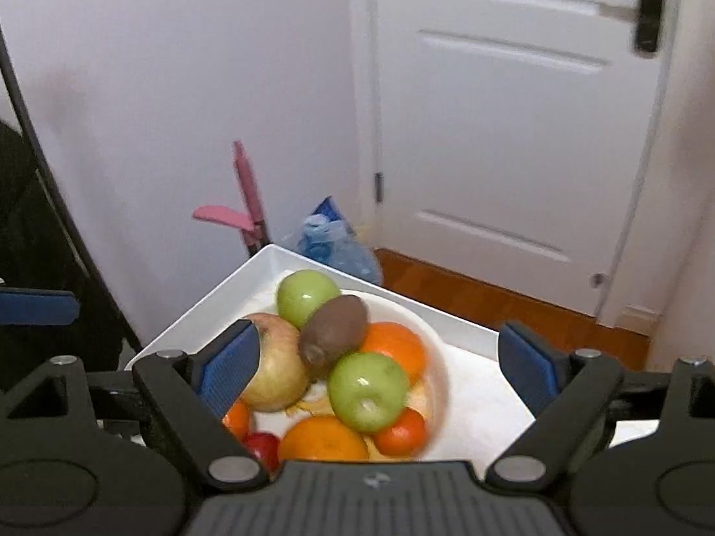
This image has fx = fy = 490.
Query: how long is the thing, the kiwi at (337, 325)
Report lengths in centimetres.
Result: 5.9 centimetres
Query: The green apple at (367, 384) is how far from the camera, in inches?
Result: 11.3 inches
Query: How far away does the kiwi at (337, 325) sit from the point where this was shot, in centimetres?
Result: 31.9 centimetres
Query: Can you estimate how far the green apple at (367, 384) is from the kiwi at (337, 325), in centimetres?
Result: 4.9 centimetres
